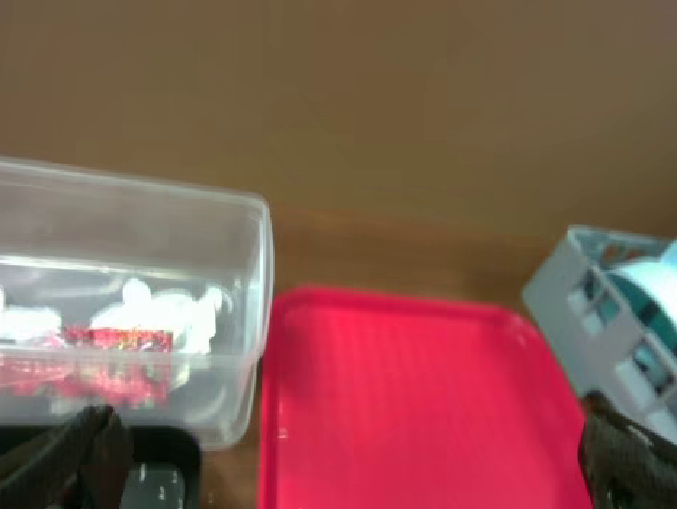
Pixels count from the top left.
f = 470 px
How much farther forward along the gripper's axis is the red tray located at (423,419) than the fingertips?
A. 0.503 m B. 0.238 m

B. 0.238 m

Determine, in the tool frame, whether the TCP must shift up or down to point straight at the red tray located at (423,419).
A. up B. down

B. down

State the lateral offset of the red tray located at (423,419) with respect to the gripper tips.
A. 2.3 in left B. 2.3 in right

B. 2.3 in right

